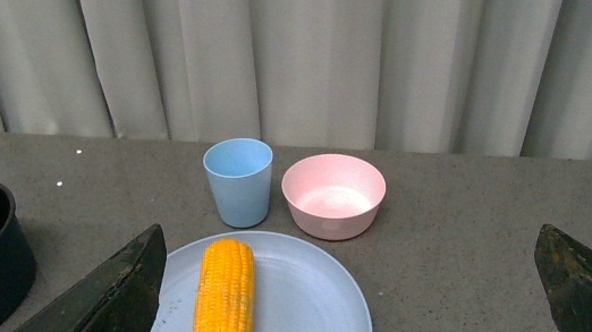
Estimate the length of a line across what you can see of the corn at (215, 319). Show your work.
True span ≈ 4.9 cm
Edges: (194, 318), (253, 321)
Span in the image = √((253 - 194)² + (321 - 318)²) = 59 px
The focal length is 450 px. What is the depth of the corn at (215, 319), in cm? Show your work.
Depth = focal length × true span / span in the image = 450 × 4.9 / 59 = 37.4 cm
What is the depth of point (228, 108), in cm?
65.2
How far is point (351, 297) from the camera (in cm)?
41.3
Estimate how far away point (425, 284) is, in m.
0.451
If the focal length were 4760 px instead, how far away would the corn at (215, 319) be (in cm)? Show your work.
Depth = focal length × true span / span in the image = 4760 × 4.9 / 59 = 395.3 cm
